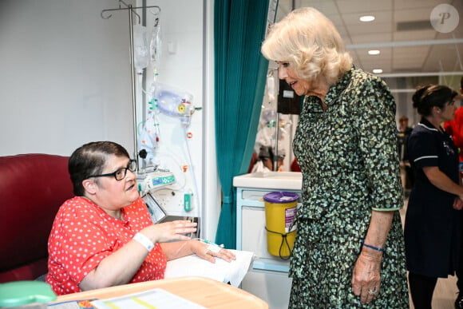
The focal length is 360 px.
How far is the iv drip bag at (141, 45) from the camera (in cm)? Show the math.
Edge pixels: (139, 24), (141, 72)
Real size ≈ 31.1 cm
Size in pixels = sqrt((141 - 139)^2 + (72 - 24)^2) = 48 px
Depth = focal length * real size / size in pixels = 360 * 31.1 / 48 = 233.2 cm
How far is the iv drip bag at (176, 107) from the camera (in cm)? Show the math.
Edge pixels: (152, 94), (194, 110)
Real size ≈ 30.1 cm
Size in pixels = sqrt((194 - 152)^2 + (110 - 94)^2) = 45 px
Depth = focal length * real size / size in pixels = 360 * 30.1 / 45 = 240.8 cm
